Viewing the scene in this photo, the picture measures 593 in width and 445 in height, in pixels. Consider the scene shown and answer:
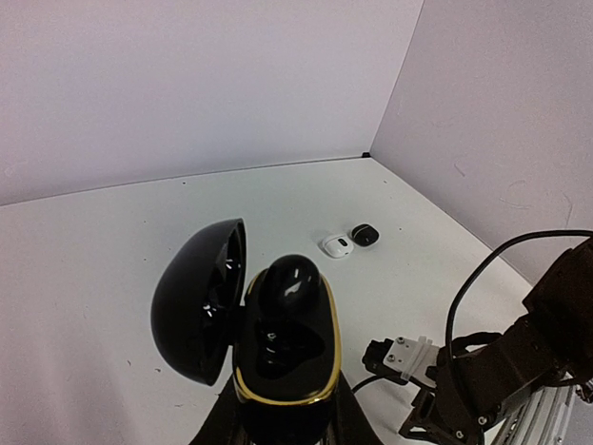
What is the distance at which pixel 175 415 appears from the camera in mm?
278

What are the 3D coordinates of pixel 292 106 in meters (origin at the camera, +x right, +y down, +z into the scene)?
(-0.008, -0.272, 0.726)

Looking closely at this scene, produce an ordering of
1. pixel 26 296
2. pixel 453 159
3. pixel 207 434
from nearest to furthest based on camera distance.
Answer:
pixel 207 434 → pixel 26 296 → pixel 453 159

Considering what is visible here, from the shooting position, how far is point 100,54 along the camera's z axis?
40.7cm

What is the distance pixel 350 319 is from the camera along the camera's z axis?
1.483 feet

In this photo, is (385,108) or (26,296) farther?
(385,108)

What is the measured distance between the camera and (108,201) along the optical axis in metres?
0.511

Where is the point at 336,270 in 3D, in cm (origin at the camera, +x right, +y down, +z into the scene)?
(6.6, 8.0, 53.2)

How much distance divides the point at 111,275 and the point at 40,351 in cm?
15.0

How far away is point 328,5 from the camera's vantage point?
596 mm

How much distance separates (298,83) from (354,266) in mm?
428

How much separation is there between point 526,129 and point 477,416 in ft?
2.474

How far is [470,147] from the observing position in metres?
0.777

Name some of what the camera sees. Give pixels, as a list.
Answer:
- open charging case [284,364]

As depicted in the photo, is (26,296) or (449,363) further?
(26,296)

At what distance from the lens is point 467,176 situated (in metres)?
0.802

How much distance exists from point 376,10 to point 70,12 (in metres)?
0.676

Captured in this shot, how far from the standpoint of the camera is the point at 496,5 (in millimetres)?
592
